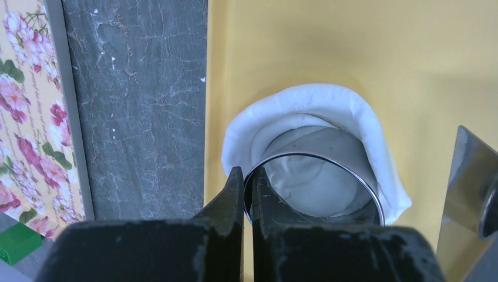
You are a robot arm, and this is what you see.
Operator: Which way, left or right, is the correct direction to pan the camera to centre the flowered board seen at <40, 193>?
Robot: left
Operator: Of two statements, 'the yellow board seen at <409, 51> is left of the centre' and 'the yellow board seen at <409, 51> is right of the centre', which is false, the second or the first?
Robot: the first
